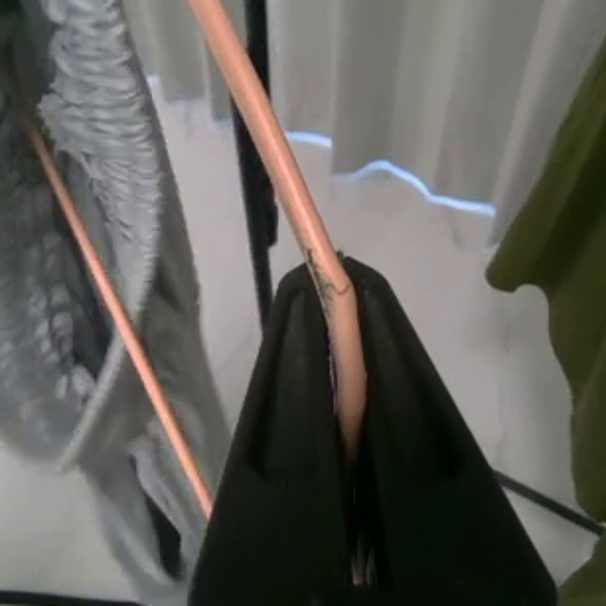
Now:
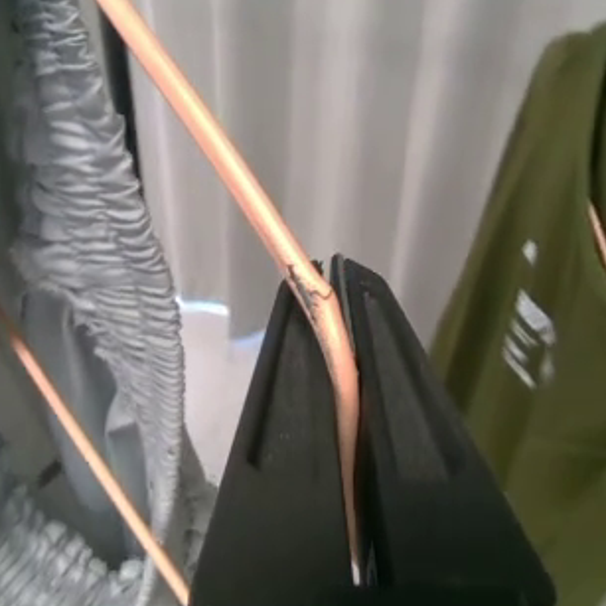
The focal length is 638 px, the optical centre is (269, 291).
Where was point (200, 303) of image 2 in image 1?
[304, 133]
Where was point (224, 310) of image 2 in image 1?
[328, 143]
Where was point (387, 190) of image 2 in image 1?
[525, 8]
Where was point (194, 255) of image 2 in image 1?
[298, 82]
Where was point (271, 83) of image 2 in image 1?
out of view
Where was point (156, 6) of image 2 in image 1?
out of view
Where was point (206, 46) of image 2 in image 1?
out of view
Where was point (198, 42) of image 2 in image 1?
out of view
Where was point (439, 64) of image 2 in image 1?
out of view
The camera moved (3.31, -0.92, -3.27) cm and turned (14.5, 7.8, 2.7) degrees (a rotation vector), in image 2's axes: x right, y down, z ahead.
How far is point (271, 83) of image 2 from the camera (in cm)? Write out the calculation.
In image 1: out of view, so can't triangulate
Depth by eye ≈ 125.7 cm
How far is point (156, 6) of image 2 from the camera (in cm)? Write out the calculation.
In image 1: out of view, so can't triangulate
Depth by eye ≈ 126.7 cm
